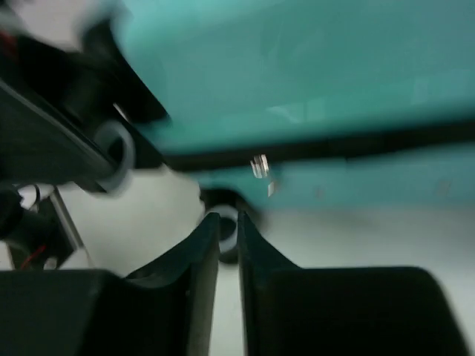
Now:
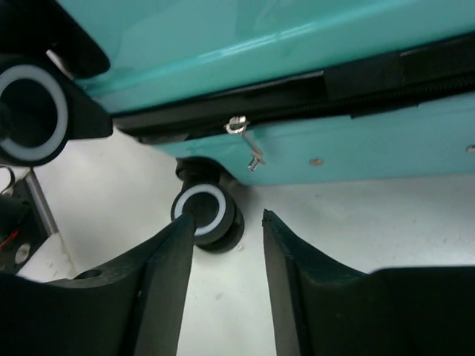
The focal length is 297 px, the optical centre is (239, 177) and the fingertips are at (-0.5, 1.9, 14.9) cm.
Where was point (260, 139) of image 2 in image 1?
[275, 173]
